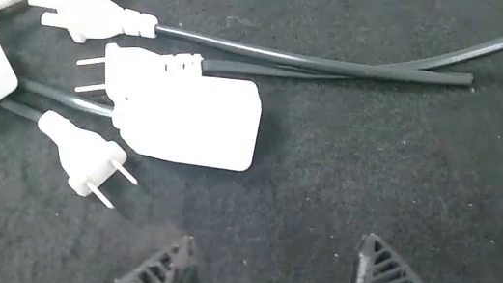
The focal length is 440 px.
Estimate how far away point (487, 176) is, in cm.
16.2
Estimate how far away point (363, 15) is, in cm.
18.6
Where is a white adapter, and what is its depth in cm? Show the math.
Pixel: (187, 118)
Edges: (115, 108), (257, 128)
Size in the image = sqrt((257 - 115)^2 + (128 - 108)^2) = 143 px
Actual size ≈ 5.8 cm
Depth = focal length * actual size / size in the image = 440 * 5.8 / 143 = 17.8 cm
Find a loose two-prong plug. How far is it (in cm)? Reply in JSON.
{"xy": [80, 157], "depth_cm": 17.3}
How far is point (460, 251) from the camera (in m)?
0.16
